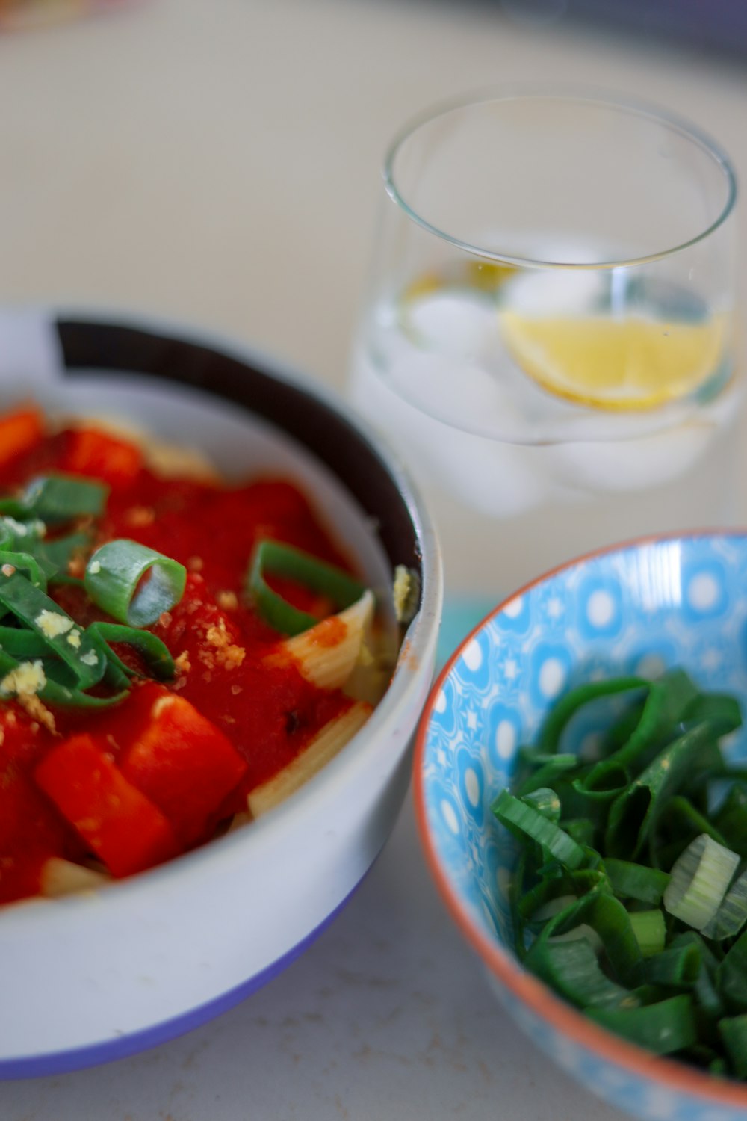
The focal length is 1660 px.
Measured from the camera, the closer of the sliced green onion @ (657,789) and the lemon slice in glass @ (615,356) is the sliced green onion.
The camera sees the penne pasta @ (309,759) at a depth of 28.5 centimeters.
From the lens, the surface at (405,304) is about 37.2 centimeters away.
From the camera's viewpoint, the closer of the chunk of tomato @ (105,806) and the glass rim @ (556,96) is the chunk of tomato.
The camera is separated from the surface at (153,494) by 34.6 centimeters.
